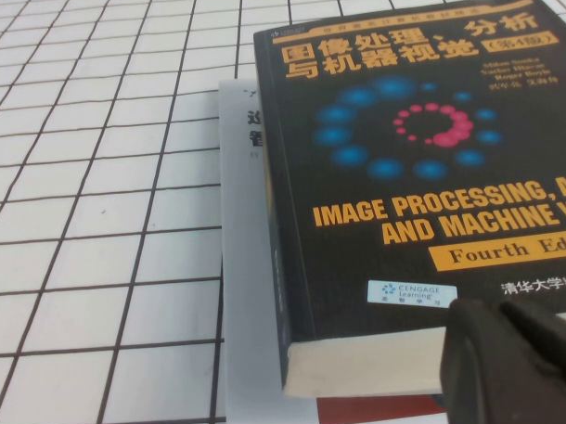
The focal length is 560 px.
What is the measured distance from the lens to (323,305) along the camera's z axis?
0.196m

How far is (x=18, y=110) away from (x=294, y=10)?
0.269 metres

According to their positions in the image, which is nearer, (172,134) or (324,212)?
(324,212)

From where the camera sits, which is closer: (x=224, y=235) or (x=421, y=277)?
(x=421, y=277)

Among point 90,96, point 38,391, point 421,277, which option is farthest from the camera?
point 90,96

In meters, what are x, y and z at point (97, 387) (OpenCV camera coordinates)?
(-0.086, 0.082, 0.264)

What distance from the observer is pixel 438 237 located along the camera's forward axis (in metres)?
0.215

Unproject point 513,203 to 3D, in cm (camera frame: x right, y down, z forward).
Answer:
(9.2, -0.3, 22.6)

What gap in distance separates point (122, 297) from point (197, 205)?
0.255 ft

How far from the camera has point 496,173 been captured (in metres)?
0.242

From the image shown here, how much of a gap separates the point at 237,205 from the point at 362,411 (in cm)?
14.4

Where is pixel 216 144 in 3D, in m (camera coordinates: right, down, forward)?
(-0.047, -0.048, 0.403)

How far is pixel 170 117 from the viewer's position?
43.5cm

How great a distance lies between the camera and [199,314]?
0.289 m

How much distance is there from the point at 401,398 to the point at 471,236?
0.231 ft

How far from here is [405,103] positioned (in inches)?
11.48

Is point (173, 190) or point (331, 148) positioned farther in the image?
point (173, 190)

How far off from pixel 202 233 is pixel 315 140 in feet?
0.328

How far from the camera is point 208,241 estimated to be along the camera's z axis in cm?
32.9

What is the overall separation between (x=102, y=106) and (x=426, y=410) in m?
0.351

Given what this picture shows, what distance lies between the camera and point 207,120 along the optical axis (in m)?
0.428

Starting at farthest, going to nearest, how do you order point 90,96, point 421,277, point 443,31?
point 90,96, point 443,31, point 421,277

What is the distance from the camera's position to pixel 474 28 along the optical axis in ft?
1.131
